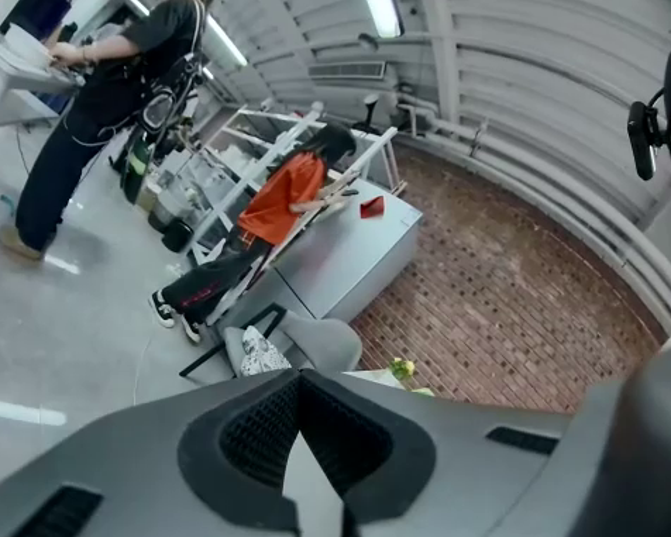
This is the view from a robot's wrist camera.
Prompt: Which has the lower depth value, the point at column 375, row 234 or the point at column 410, row 245?
Response: the point at column 375, row 234

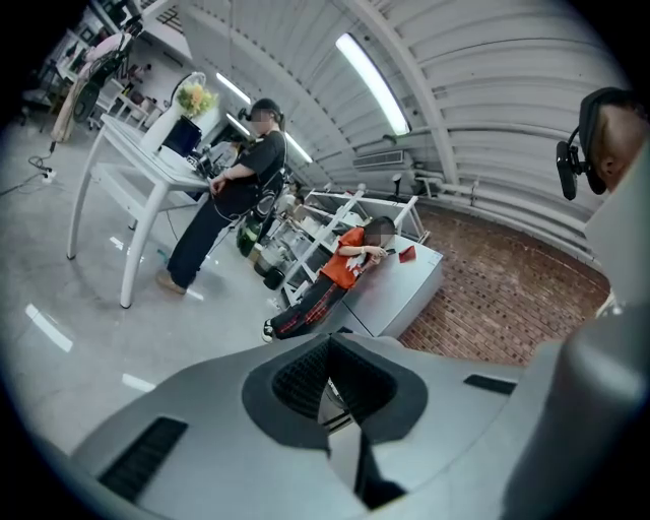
Prompt: Which has the lower depth value, the point at column 336, row 298 or the point at column 374, row 195?
Response: the point at column 336, row 298

